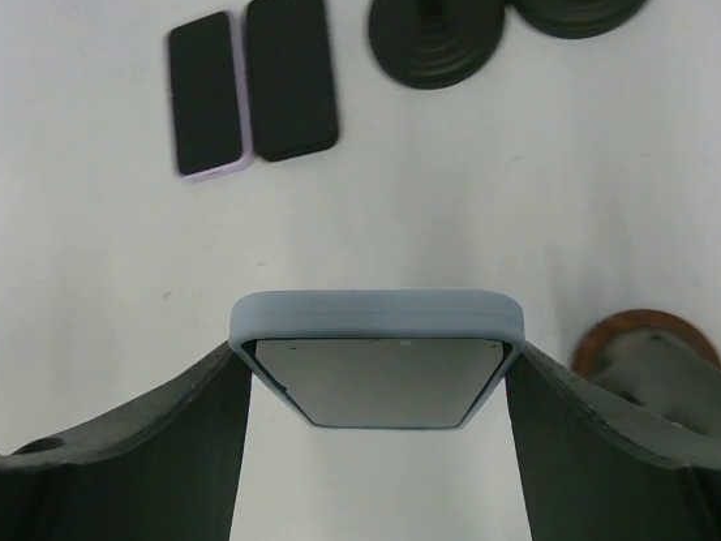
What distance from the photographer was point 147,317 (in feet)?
1.464

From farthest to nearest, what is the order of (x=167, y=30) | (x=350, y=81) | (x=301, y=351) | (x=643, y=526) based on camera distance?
1. (x=167, y=30)
2. (x=350, y=81)
3. (x=301, y=351)
4. (x=643, y=526)

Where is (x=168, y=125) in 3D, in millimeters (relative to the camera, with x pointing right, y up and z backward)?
(-173, 131, -473)

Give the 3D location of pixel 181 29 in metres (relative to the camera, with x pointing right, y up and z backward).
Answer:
(-0.161, 0.218, -0.474)

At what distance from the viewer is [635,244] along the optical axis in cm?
33.8

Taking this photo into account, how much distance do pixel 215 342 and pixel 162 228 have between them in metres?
0.115

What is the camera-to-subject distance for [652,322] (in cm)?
31.9

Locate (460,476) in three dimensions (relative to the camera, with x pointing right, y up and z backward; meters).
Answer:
(0.070, -0.144, -0.347)

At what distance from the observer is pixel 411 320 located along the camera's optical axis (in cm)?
11.6

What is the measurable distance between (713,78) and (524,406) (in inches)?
13.38

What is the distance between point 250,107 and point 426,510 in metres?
0.348

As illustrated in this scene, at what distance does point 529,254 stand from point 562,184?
56mm

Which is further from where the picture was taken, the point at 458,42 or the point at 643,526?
the point at 458,42

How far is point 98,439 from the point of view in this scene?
7.7cm

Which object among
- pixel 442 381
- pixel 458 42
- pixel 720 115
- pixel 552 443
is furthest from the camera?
pixel 458 42

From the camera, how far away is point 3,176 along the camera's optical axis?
20.71 inches

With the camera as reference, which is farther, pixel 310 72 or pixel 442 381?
pixel 310 72

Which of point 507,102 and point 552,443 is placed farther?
point 507,102

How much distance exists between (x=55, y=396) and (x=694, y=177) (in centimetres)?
54.4

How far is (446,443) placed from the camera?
13.92 inches

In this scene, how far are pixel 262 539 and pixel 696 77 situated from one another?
0.459 m

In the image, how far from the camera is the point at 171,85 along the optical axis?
1.534 feet

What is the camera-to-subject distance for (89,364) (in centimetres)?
45.6
